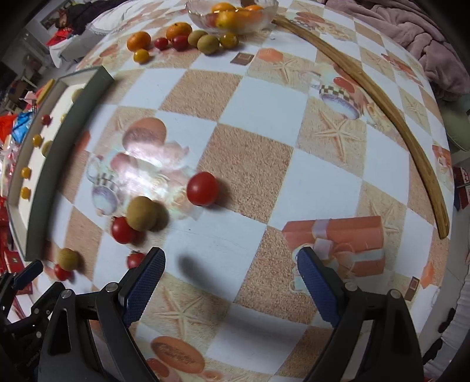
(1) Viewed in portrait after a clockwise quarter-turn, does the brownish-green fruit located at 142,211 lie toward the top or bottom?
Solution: Top
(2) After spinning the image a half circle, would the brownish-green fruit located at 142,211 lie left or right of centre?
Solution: Right
